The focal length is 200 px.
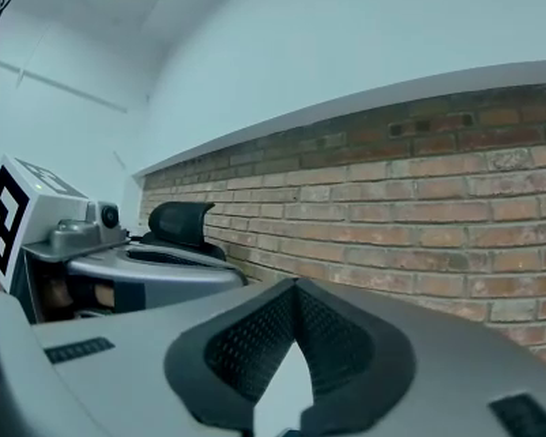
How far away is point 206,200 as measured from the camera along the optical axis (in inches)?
42.10

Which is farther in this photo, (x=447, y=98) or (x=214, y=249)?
(x=214, y=249)

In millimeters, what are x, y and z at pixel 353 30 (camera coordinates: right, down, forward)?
(213, -513, 399)

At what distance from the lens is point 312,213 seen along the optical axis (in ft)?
2.082

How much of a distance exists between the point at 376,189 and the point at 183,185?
1183mm

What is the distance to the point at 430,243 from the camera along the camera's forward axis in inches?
16.09

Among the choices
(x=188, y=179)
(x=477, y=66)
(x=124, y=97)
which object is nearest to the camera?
(x=477, y=66)

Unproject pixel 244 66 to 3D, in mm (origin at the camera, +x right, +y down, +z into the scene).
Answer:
(-137, -633, 727)

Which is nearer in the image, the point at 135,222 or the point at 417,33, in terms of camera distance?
the point at 417,33

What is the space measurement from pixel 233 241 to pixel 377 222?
0.592 metres

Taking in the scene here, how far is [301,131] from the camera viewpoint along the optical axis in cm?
67.4

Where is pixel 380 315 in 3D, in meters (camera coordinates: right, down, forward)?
(0.042, 0.040, 0.075)

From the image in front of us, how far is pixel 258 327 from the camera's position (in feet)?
0.296

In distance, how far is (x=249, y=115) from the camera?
662mm

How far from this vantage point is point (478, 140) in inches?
12.69

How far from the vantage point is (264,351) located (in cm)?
9.5

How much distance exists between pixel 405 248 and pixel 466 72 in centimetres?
42.3

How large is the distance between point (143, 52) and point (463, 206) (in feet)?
10.478

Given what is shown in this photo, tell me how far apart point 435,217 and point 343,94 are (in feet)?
1.221

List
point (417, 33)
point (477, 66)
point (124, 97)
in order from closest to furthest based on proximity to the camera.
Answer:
1. point (477, 66)
2. point (417, 33)
3. point (124, 97)

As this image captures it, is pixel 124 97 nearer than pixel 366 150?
No

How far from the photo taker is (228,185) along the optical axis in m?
0.944

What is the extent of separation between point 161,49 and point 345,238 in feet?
10.112
